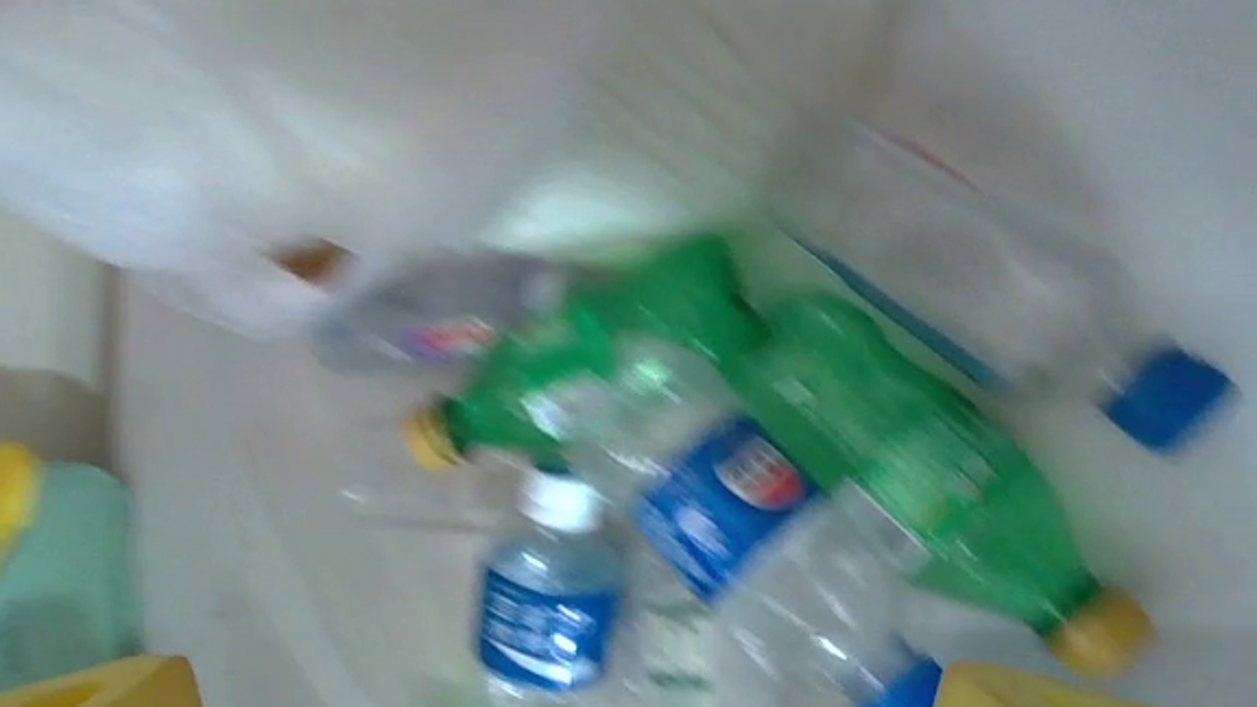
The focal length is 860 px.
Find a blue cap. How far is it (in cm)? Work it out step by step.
Position in the image: (1177, 389)
Edge pixels: (1135, 438), (1200, 361)
Size in the image = sqrt((1200 - 1135)^2 + (438 - 361)^2) = 101 px
Actual size ≈ 2.8 cm
Depth = focal length * actual size / size in the image = 860 * 2.8 / 101 = 23.8 cm
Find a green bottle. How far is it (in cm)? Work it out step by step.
Position in the image: (522, 396)
Edge pixels: (414, 456), (737, 277)
Size in the image = sqrt((737 - 414)^2 + (456 - 277)^2) = 369 px
Actual size ≈ 15.9 cm
Depth = focal length * actual size / size in the image = 860 * 15.9 / 369 = 37.1 cm
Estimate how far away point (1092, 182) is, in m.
0.30
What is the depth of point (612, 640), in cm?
36.5
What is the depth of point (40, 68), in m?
0.15
